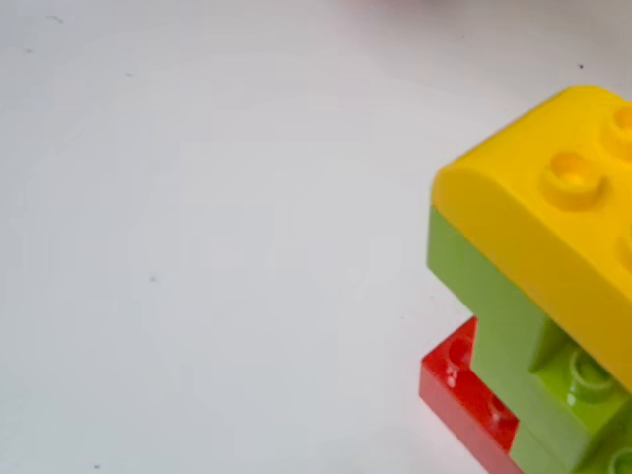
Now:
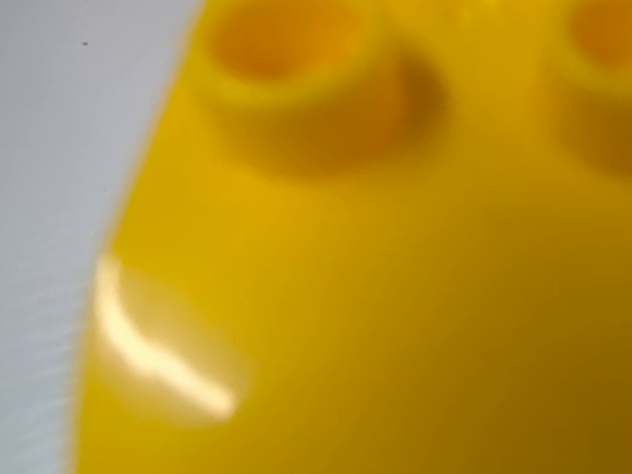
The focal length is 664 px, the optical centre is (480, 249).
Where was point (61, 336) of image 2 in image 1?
[46, 351]
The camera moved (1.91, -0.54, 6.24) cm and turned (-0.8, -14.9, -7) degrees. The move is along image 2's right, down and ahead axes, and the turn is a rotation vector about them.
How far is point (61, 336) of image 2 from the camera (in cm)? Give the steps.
Match in image 1: (46, 351)
Lens distortion: small
Corrected for the turn = (46, 351) rotated by (0.8, 14.9, 7) degrees = (254, 292)
Parallax in x = 254 - 61 = 193 px
Pixels from centre = 254 - 480 = -226 px
Depth = (focal length × move right - pixels from centre × move ahead) / parallax = (664 × 1.91 - (-226) × 6.24) / 193 = (1268.24 - (-1410.24)) / 193 = 2678.48 / 193 = 13.9 cm
